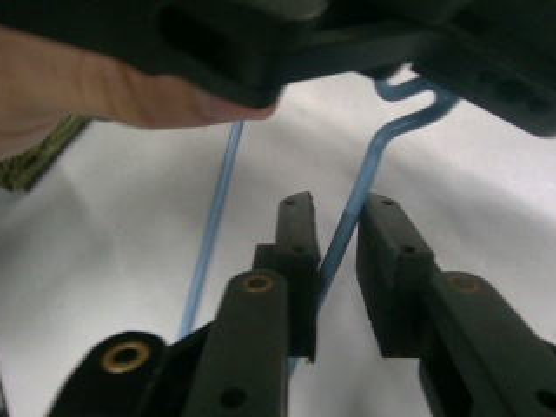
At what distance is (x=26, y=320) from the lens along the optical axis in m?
0.21

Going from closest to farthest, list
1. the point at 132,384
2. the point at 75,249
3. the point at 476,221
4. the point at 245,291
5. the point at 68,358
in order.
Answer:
the point at 132,384 < the point at 245,291 < the point at 476,221 < the point at 68,358 < the point at 75,249

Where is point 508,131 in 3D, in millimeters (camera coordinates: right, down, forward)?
(82, -27, 128)

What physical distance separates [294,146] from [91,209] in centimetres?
12.6

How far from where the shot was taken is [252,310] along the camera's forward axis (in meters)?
0.08

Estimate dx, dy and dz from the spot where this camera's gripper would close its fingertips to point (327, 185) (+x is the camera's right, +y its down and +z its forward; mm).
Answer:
(5, -16, 44)

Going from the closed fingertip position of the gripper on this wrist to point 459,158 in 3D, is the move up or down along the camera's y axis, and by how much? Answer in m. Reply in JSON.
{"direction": "up", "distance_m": 0.024}

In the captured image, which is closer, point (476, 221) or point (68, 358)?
point (476, 221)

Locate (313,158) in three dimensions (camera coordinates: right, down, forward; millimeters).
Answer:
(16, -21, 163)

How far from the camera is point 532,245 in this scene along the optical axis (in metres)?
0.11

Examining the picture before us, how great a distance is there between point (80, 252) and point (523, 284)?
20.7cm

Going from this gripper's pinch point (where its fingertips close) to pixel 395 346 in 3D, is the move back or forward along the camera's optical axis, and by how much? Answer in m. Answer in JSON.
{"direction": "back", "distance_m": 0.021}

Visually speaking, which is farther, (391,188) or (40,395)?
(40,395)

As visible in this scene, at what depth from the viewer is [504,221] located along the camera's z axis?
4.70 inches

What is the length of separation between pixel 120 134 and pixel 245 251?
122 millimetres

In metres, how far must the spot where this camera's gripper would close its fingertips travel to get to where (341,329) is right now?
0.04

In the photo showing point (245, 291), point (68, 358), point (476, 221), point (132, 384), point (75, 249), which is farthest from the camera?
point (75, 249)

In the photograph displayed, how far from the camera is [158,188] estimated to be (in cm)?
20.0

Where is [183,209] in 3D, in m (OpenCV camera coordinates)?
(-0.046, 0.000, 0.188)

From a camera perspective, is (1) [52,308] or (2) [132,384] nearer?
(2) [132,384]

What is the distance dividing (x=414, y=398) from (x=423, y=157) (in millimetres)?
84

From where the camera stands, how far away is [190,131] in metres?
0.20

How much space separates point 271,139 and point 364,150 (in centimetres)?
4.6

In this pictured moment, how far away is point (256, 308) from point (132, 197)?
0.15m

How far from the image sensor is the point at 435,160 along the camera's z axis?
137 mm

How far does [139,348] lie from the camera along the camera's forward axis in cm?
7.1

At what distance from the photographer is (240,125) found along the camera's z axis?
0.620ft
